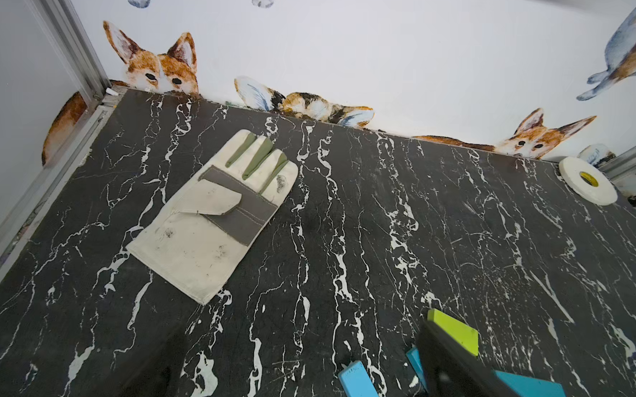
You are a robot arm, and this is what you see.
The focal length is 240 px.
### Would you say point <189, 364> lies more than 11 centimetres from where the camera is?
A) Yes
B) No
A

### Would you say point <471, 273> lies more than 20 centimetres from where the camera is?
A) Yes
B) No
A

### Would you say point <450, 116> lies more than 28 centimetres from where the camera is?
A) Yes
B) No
A

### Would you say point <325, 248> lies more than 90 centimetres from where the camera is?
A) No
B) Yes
A

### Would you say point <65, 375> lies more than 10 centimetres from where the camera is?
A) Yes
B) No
A

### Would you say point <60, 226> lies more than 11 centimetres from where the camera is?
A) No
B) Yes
B

